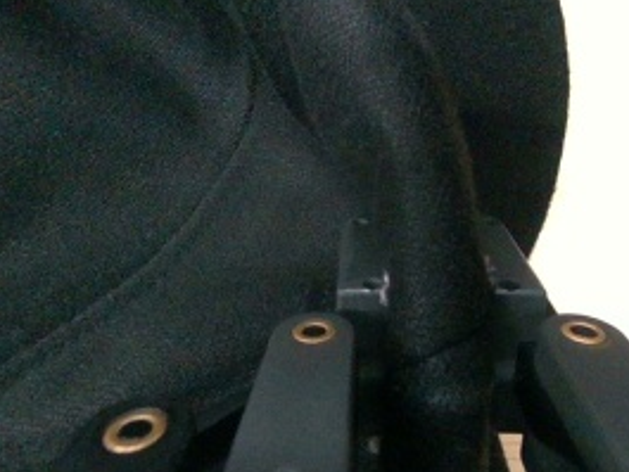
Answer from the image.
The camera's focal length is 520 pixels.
Query: Which is farther out, the surface at 606,46 or the surface at 604,252? Reply in plain English.
Result: In terms of distance to the camera, between the surface at 606,46 and the surface at 604,252 the larger belongs to the surface at 606,46.
Query: What distance separates the surface at 604,8 from the camera? Answer in m. Reply in plain English.
Result: From the look of it, the surface at 604,8 is 0.263 m from the camera.
Query: Could you tell me how far apart the surface at 582,247 and the surface at 596,148 really are? Answer in m. Reply in plain English.
Result: The surface at 582,247 and the surface at 596,148 sit about 0.054 m from each other.
Query: Range to the surface at 582,247? Answer in m. Reply in plain English.
Result: From the lens, the surface at 582,247 is about 0.212 m away.
Query: Depth estimate for the surface at 592,98, please. Answer in m. Reply in plain English.
Result: From where the picture was taken, the surface at 592,98 is about 0.244 m away.
Query: Based on this photo, what's the distance between the surface at 606,46 and the surface at 604,8? Answer in m. Reply in plain English.
Result: Between the surface at 606,46 and the surface at 604,8, the distance is 0.027 m.
Query: What's the z-distance of the surface at 618,96 from the camera? Answer in m. Reply in plain English.
Result: Seen from the camera, the surface at 618,96 lies at a depth of 0.240 m.
Query: Quick one: depth of the surface at 596,148? Answer in m. Reply in plain English.
Result: From the look of it, the surface at 596,148 is 0.231 m from the camera.
